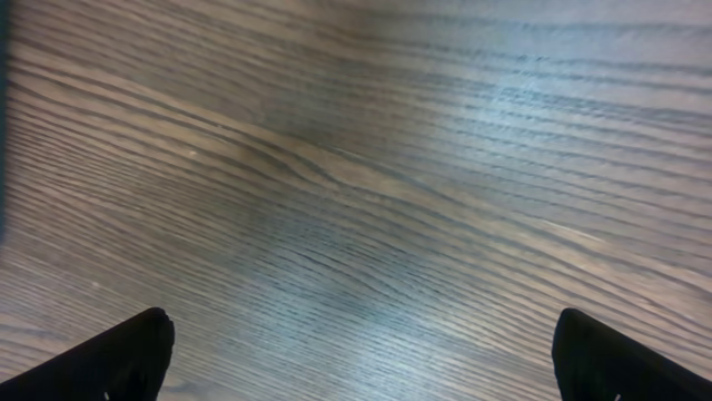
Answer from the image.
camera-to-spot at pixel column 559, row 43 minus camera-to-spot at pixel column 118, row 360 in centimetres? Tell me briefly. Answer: by 7.0 cm
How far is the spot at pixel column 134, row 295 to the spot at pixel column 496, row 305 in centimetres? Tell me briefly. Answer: Just about 20.2 cm.
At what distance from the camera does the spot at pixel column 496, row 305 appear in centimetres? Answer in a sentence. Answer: The depth is 18.2 cm.
